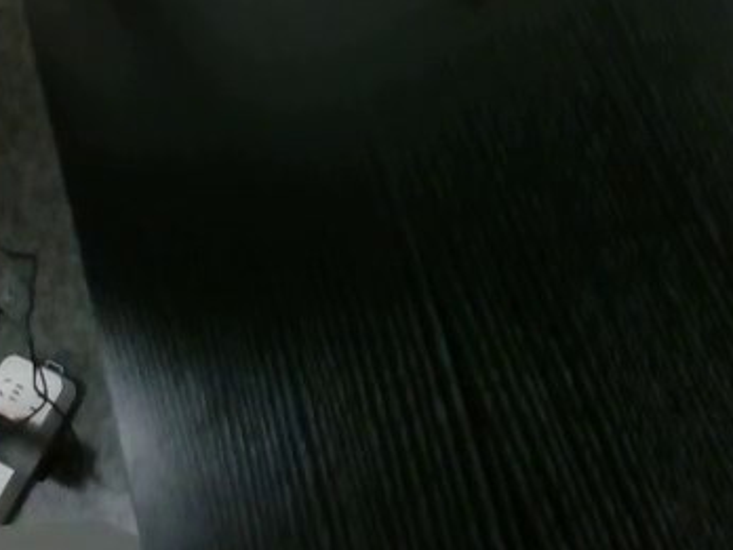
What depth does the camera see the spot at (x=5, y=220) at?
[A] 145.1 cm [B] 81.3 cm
A

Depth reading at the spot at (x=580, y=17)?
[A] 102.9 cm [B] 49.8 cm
B

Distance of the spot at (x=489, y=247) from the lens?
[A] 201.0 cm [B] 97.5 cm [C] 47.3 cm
C

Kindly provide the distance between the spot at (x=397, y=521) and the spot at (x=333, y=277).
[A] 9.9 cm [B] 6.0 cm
A

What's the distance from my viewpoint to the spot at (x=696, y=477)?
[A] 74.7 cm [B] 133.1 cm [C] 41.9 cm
C

